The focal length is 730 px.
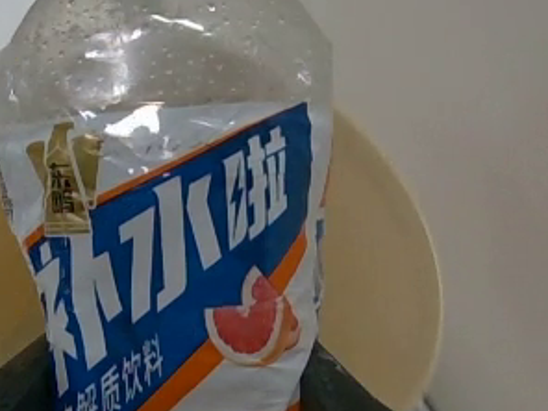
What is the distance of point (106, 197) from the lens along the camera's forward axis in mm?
114

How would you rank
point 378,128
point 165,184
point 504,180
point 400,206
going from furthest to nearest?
point 378,128 > point 504,180 > point 400,206 > point 165,184

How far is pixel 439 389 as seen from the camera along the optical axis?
0.60 m

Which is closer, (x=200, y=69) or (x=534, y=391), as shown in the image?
(x=200, y=69)

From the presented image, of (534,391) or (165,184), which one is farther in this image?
(534,391)

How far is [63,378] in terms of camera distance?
0.389 feet

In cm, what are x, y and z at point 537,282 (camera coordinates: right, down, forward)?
(17.8, 5.3, 50.6)

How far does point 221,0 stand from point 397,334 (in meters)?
0.27

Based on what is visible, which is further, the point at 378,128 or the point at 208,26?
the point at 378,128

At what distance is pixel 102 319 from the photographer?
0.381 ft

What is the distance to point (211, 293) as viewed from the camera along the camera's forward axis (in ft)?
0.38

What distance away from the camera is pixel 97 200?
0.373 ft

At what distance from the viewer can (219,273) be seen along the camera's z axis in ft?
0.38

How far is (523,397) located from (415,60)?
257 mm

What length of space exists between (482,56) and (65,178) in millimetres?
432

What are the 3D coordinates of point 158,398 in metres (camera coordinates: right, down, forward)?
(-0.019, 0.032, 0.117)

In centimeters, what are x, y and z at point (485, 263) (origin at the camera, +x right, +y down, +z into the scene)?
(15.1, 4.3, 53.6)

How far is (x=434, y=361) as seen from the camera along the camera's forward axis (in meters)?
0.32

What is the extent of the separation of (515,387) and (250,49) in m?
0.48

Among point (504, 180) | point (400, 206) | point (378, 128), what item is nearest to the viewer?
point (400, 206)

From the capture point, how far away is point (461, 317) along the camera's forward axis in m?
0.57

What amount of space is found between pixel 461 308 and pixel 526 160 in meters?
0.13

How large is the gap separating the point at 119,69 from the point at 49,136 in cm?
1.5
